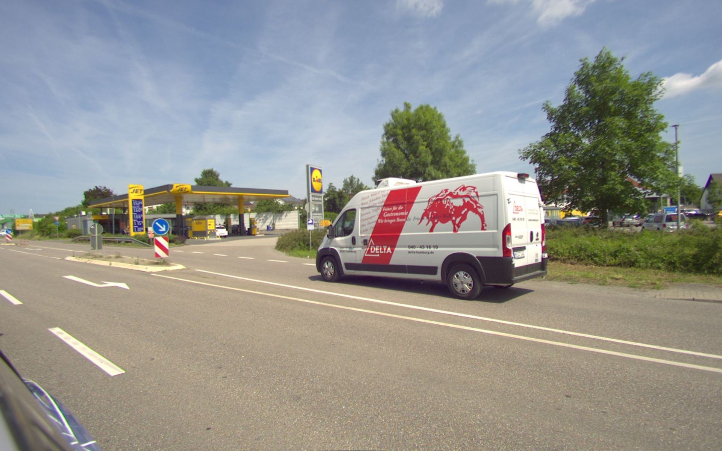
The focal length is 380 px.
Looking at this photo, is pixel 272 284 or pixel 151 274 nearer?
pixel 272 284

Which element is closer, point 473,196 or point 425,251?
point 473,196

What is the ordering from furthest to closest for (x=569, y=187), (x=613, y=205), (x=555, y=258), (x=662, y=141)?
(x=613, y=205) > (x=662, y=141) > (x=569, y=187) > (x=555, y=258)

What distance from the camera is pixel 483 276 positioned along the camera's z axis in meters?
7.16

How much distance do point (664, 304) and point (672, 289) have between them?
1.79 metres

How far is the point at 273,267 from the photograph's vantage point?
15.0 metres

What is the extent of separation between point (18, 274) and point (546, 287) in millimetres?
17277

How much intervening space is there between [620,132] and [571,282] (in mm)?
14080

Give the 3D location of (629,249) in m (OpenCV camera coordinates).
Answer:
(9.34, 0.84, 12.77)

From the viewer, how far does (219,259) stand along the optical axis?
19.9m

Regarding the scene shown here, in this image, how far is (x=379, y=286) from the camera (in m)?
9.38

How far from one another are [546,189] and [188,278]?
1002cm

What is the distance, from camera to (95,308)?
23.7 ft

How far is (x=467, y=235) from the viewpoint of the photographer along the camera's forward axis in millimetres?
7354

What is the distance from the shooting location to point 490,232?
7.05m

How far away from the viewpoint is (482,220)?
7.17 metres

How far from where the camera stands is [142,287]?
32.7 ft

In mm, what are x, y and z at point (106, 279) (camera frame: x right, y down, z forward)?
(-7675, 1667, 11597)

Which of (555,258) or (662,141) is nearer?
(555,258)

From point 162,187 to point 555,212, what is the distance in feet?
140

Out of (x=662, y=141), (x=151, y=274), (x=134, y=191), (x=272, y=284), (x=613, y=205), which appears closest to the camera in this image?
(x=272, y=284)

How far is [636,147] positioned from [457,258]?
48.5 ft

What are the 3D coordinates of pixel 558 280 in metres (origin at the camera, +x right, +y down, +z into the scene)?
(3.42, 0.92, 6.32)
